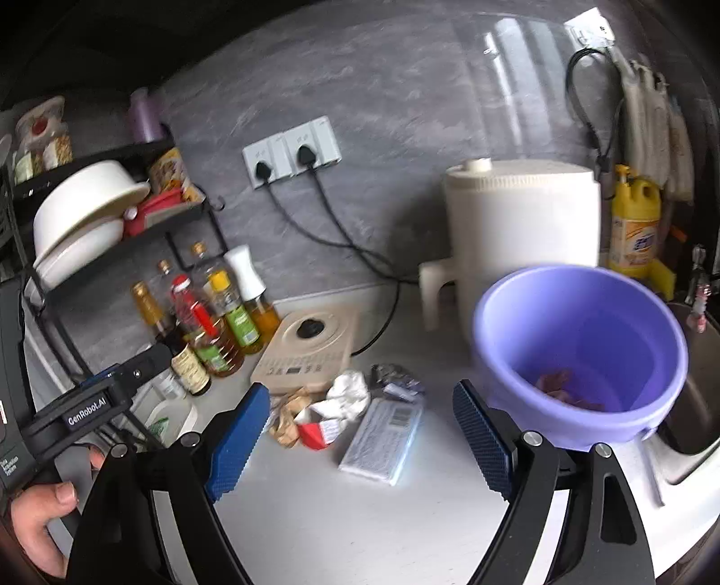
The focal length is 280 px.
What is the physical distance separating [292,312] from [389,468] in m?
0.415

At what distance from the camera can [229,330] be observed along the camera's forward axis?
0.509m

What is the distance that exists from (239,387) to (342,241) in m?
0.339

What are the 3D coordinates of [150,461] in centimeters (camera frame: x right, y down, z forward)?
(-6.8, 5.0, 6.0)

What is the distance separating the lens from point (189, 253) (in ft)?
1.851

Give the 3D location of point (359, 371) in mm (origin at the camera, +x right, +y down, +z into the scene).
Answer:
(-1, 98, 429)

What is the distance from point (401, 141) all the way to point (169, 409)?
659mm

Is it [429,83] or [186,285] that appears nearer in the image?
[429,83]

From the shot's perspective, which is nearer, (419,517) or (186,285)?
(419,517)

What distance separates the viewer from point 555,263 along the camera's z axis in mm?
246

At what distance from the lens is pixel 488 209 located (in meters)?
0.248

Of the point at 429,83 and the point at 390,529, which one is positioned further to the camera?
the point at 429,83

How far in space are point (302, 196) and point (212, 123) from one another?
258 mm

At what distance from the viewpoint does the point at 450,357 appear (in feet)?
1.308

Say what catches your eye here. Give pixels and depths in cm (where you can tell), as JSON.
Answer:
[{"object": "purple bucket", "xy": [585, 324], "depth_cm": 23.2}, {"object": "tissue", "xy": [347, 394], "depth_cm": 35.1}, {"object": "white appliance", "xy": [522, 234], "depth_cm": 24.4}, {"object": "sink", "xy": [693, 405]}, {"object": "grey packet", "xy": [383, 439], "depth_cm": 28.8}]

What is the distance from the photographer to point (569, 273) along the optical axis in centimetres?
22.4

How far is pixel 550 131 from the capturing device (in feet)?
1.101

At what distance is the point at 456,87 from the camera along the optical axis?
0.335 meters
